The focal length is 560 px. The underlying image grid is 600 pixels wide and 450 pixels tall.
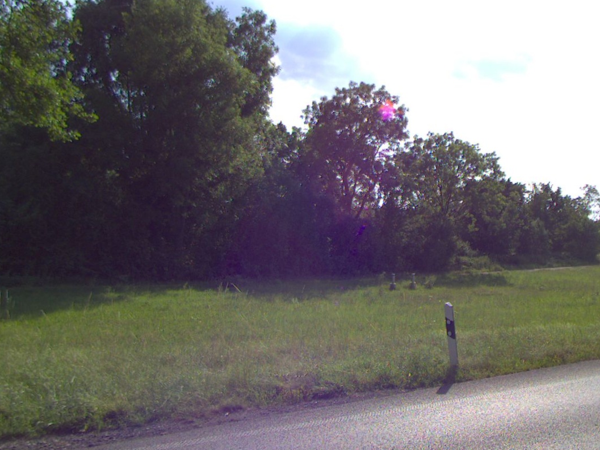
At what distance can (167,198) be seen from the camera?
3616 centimetres

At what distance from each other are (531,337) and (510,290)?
2245 cm

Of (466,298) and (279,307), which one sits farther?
(466,298)

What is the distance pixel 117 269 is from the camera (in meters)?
30.5

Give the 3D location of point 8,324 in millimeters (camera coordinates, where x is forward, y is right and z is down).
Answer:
(15296, -7628, 2556)

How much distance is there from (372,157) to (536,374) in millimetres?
37159

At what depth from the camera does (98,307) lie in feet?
61.2

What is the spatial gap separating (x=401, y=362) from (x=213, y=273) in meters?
21.8

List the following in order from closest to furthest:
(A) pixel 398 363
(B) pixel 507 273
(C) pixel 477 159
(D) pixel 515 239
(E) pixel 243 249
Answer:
(A) pixel 398 363, (E) pixel 243 249, (B) pixel 507 273, (C) pixel 477 159, (D) pixel 515 239

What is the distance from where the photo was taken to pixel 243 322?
53.4 ft

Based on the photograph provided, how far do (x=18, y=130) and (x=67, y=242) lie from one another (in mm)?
5925

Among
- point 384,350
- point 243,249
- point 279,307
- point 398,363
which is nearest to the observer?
point 398,363

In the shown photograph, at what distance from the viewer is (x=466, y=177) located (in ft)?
168

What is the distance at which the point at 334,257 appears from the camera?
41360 millimetres

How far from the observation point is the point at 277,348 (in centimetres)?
951

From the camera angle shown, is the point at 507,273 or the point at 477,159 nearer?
the point at 507,273

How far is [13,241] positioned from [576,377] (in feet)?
88.9

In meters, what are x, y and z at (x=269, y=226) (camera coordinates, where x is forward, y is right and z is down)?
(37.26, -1.95, 0.09)

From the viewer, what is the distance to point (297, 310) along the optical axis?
19.1m

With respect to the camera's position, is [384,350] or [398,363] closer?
[398,363]

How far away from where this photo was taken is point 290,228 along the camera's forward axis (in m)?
39.5

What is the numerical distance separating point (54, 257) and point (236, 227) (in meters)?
11.2

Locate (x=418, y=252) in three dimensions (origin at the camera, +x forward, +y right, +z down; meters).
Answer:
(49.26, 10.61, 2.33)
